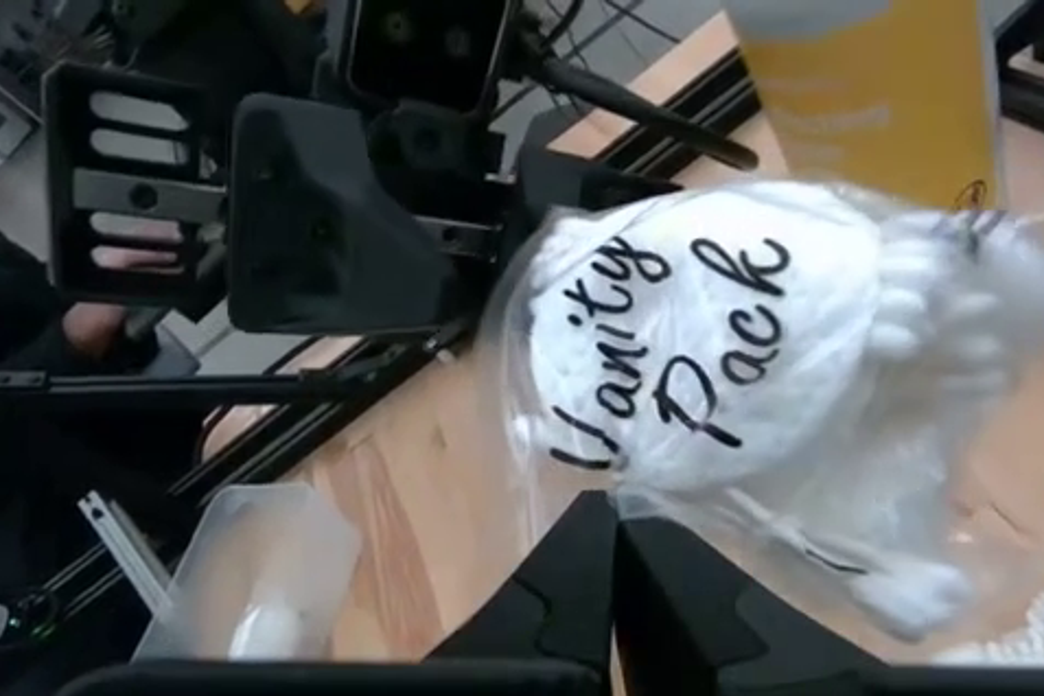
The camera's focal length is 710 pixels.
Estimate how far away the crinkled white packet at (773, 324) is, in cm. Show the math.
Actual size ~ 5.8 cm
Edges: (704, 521), (823, 185)
Size in pixels = sqrt((823 - 704)**2 + (521 - 185)**2) = 356 px
Distance from the camera = focal length * actual size / size in pixels = 710 * 5.8 / 356 = 11.6 cm
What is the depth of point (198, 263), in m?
0.191
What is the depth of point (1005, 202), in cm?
38.7
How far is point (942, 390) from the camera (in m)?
0.108
